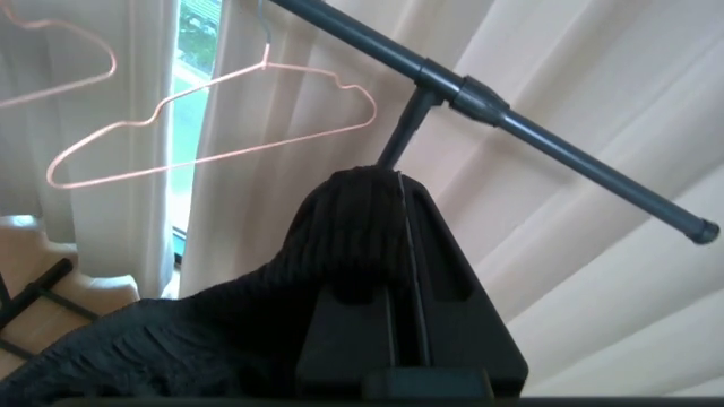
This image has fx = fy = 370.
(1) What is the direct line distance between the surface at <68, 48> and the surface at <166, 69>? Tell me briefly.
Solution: Somewhere around 0.185 metres.
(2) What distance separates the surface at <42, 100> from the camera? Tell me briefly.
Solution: Around 0.723 metres.
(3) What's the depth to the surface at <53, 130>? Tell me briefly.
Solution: 0.781 metres, roughly.
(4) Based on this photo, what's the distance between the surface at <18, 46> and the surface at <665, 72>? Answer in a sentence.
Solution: They're about 0.981 metres apart.
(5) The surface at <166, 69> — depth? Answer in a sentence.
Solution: That's 0.595 metres.
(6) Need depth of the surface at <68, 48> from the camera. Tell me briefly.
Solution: About 0.613 metres from the camera.
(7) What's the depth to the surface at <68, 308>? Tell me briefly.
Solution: 1.065 metres.
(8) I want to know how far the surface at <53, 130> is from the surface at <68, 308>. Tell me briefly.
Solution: Roughly 0.583 metres in a straight line.
